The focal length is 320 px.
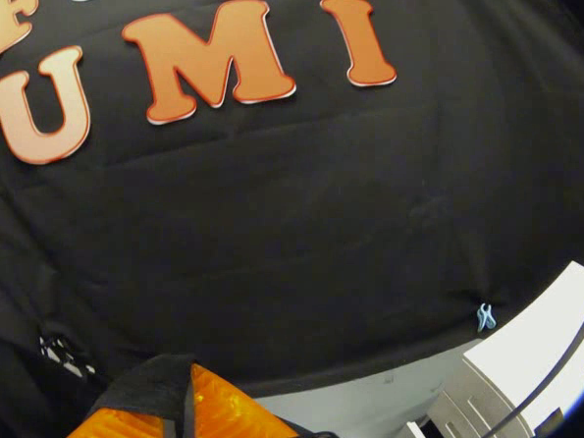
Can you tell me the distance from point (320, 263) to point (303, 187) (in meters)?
0.269

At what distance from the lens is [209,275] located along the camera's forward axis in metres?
0.837

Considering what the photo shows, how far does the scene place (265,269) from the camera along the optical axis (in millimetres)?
884

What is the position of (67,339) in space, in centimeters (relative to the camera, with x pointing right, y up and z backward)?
(-73.5, -49.8, -80.6)

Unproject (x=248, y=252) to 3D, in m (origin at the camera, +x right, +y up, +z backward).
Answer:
(-0.115, -0.104, -0.844)

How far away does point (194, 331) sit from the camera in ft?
2.982

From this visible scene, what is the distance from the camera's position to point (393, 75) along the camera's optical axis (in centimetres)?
77.4

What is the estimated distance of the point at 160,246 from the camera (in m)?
0.764

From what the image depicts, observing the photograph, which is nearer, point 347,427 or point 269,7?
point 269,7

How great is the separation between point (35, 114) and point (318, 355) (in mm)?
1344

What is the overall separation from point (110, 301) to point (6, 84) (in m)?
0.808

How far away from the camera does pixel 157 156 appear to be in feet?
2.238

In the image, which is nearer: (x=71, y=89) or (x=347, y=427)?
(x=71, y=89)

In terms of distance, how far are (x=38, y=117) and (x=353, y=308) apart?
1.183m

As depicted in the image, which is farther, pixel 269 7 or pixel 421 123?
pixel 421 123

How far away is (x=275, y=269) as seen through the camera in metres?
0.895

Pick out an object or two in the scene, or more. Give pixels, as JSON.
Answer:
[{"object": "black clothes", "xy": [151, 378]}]

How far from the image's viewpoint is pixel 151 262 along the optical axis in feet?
2.544
